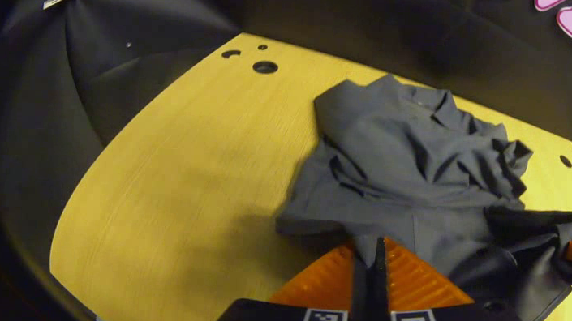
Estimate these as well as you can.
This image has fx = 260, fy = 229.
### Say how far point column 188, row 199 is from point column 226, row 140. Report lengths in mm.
118

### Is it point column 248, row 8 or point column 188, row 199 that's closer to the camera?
point column 188, row 199

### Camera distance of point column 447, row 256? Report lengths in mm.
241

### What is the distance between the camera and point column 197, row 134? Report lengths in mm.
389

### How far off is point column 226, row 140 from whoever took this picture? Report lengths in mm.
384

